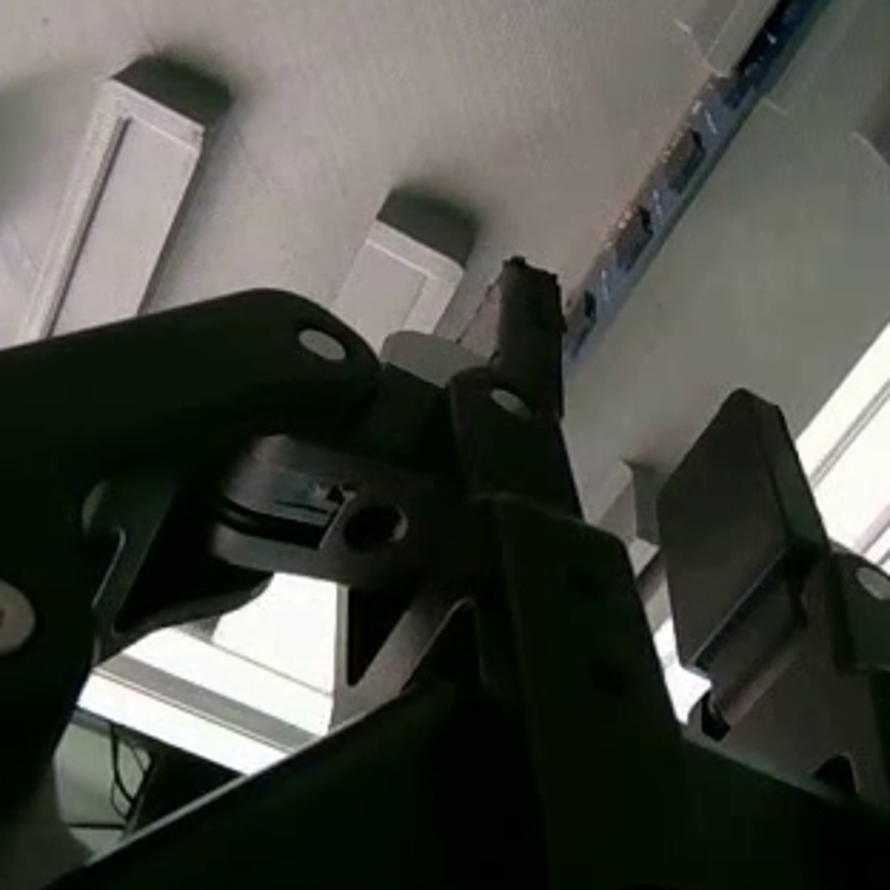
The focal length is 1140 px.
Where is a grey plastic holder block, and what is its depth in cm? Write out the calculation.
Location: (158, 115)
Edge pixels: (71, 190), (174, 230)
Apparent size = √((174 - 71)² + (230 - 190)²) = 110 px
Real size ≈ 1.7 cm
Distance from the camera = focal length × real size / apparent size = 1140 × 1.7 / 110 = 17.6 cm
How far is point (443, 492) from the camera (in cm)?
10.6
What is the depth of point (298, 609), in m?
0.256
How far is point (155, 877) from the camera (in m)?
0.061
